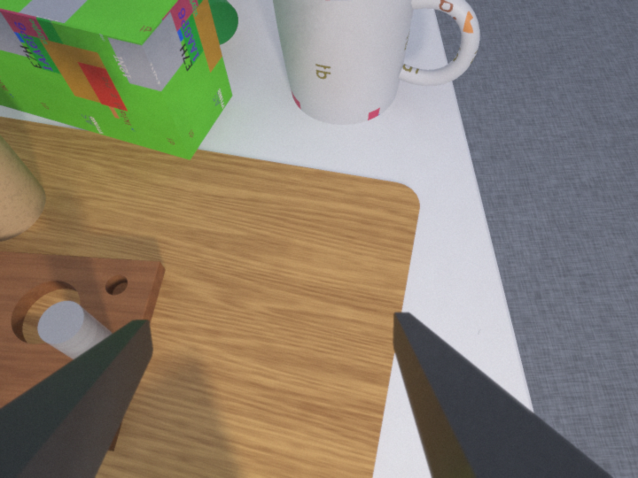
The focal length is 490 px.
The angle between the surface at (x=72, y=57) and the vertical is 0°.
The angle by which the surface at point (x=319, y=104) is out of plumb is 5°.
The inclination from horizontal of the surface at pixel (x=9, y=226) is 87°.
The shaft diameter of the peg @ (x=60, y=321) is 1.9 centimetres.
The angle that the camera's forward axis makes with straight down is 31°.
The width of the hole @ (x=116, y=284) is 1.2 centimetres.
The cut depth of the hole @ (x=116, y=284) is 0.9 centimetres.
